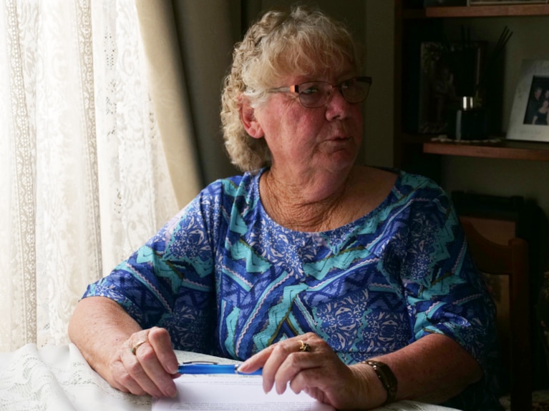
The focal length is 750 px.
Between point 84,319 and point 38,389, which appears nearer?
point 38,389

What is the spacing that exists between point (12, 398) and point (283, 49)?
2.91 ft

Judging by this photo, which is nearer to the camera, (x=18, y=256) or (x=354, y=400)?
(x=354, y=400)

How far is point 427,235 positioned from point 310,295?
0.89ft

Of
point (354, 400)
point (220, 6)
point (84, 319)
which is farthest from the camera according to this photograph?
point (220, 6)

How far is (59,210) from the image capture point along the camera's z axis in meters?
1.83

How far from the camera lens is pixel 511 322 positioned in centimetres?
163

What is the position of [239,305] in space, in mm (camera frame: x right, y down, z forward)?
(-75, 215, 1603)

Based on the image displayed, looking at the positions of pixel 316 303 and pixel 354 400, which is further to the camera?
pixel 316 303

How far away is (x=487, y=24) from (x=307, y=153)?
4.17 feet

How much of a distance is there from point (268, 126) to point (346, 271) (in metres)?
0.38

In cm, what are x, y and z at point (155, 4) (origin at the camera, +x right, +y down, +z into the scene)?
(-31, -52, 194)

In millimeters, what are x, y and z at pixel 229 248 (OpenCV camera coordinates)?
(-100, 95, 1656)

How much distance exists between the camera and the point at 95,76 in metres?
1.92

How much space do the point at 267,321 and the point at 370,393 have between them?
16.8 inches

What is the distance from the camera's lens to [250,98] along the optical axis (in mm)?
1698

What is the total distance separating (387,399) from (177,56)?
3.83ft

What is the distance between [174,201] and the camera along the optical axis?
213 cm

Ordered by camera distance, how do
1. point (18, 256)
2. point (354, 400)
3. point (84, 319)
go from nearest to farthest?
1. point (354, 400)
2. point (84, 319)
3. point (18, 256)

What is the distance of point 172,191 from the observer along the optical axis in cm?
212

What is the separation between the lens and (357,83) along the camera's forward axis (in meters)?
1.63

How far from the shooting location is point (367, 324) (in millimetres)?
1509

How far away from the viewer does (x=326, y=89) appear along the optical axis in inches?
63.0
